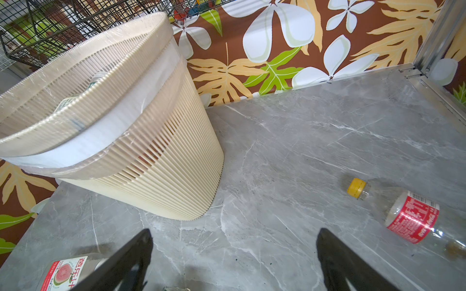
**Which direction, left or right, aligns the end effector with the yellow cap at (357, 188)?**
Right

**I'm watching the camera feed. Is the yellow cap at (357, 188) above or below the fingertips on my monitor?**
Above

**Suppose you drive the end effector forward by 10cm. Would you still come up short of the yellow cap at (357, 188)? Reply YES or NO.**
YES

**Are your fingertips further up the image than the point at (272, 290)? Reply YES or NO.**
YES

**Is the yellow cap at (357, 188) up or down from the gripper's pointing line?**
Down

